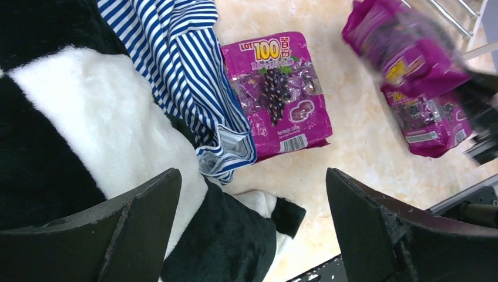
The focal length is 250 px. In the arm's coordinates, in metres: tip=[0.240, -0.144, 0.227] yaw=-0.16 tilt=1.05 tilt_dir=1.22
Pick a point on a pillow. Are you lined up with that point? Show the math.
Pillow: pixel (88, 134)
Spot straight below the gripper: (214, 176)
Offset right in the image: about -0.095 m
Offset up in the image: about 0.024 m
Image right, in the arm's axes = (cos(yaw), sin(yaw)) = (cos(-0.16), sin(-0.16)) = (0.987, -0.159)
Image up, in the arm's axes = (-sin(yaw), cos(yaw)) = (0.159, 0.987)
Move = offset right * image right + offset up * image up = -0.095 * (0.987, -0.159) + 0.024 * (0.159, 0.987) = (-0.090, 0.039) m
Target = tip + move = (0.240, -0.144) + (-0.090, 0.039) = (0.150, -0.105) m
Length of the move = sqrt((-0.090)^2 + 0.039^2) = 0.098 m
Lined up (within 0.02 m)? 0.098 >= 0.02, so no
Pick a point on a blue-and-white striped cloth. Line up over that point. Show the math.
Blue-and-white striped cloth: pixel (163, 27)
Spot straight below the gripper: (214, 176)
Offset right in the image: about -0.063 m
Offset up in the image: about 0.190 m
Image right, in the arm's axes = (cos(yaw), sin(yaw)) = (cos(-0.16), sin(-0.16)) = (0.987, -0.159)
Image up, in the arm's axes = (-sin(yaw), cos(yaw)) = (0.159, 0.987)
Move = offset right * image right + offset up * image up = -0.063 * (0.987, -0.159) + 0.190 * (0.159, 0.987) = (-0.032, 0.198) m
Target = tip + move = (0.240, -0.144) + (-0.032, 0.198) = (0.208, 0.054) m
Length of the move = sqrt((-0.032)^2 + 0.198^2) = 0.201 m
Lined up before the move (within 0.02 m)? 0.201 >= 0.02, so no
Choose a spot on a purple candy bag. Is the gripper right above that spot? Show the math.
Purple candy bag: pixel (270, 70)
Spot straight below the gripper: (214, 176)
Offset right in the image: about 0.075 m
Offset up in the image: about 0.141 m
Image right, in the arm's axes = (cos(yaw), sin(yaw)) = (cos(-0.16), sin(-0.16)) = (0.987, -0.159)
Image up, in the arm's axes = (-sin(yaw), cos(yaw)) = (0.159, 0.987)
Move = offset right * image right + offset up * image up = 0.075 * (0.987, -0.159) + 0.141 * (0.159, 0.987) = (0.096, 0.127) m
Target = tip + move = (0.240, -0.144) + (0.096, 0.127) = (0.336, -0.017) m
Length of the move = sqrt(0.096^2 + 0.127^2) = 0.159 m
Lined up (within 0.02 m)? 0.159 >= 0.02, so no
